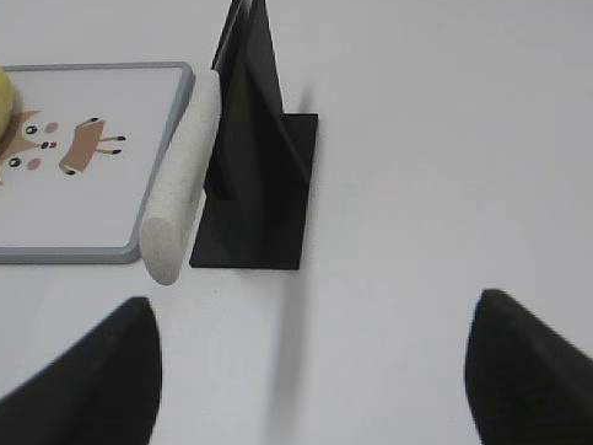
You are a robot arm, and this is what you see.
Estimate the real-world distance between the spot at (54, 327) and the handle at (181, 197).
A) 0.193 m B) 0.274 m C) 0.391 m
A
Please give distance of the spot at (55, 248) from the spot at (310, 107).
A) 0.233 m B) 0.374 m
A
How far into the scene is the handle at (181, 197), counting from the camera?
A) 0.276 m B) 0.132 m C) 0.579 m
A
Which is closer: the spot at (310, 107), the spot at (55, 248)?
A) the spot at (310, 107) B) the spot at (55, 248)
B
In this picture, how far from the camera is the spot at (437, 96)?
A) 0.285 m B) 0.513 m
B
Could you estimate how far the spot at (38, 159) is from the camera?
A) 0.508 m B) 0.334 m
A
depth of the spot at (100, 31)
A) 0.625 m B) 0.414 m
A
